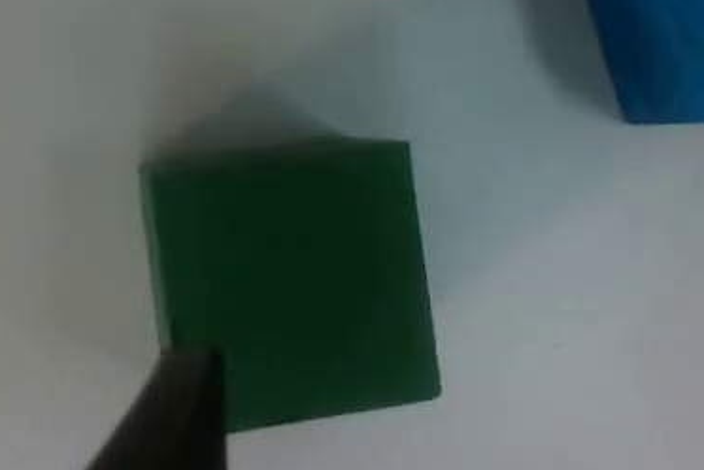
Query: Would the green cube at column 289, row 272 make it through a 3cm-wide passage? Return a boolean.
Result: False
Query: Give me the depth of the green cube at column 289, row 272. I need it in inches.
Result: 8.4in
